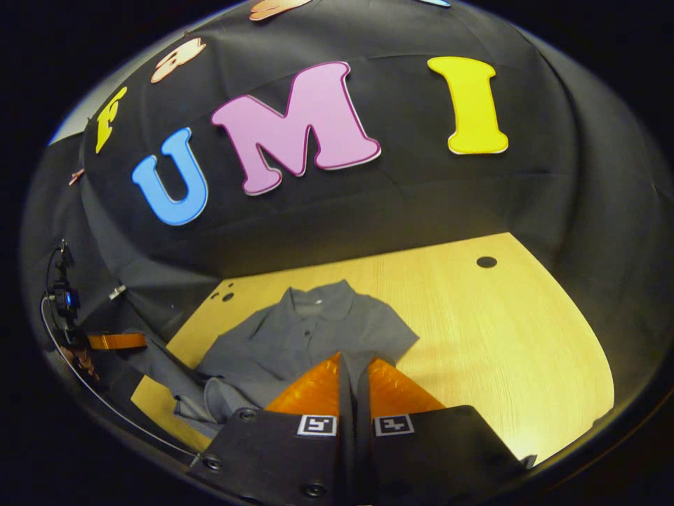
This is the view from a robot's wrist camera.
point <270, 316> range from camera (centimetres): 57.4
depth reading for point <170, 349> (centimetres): 56.1
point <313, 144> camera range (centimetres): 45.3
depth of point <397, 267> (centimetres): 61.9
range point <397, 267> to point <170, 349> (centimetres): 83.3
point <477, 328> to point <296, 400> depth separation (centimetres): 25.8
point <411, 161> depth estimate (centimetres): 46.0
